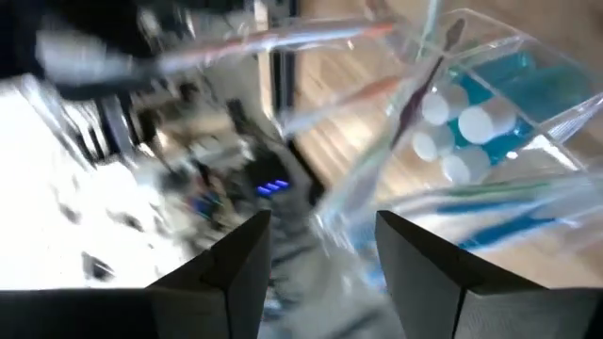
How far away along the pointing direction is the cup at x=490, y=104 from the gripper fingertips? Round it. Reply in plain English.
In the gripper's forward direction, the gap from the tips to the cup at x=490, y=104 measures 0.08 m.
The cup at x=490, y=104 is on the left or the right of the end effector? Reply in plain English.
Relative to the gripper, the cup at x=490, y=104 is on the right.
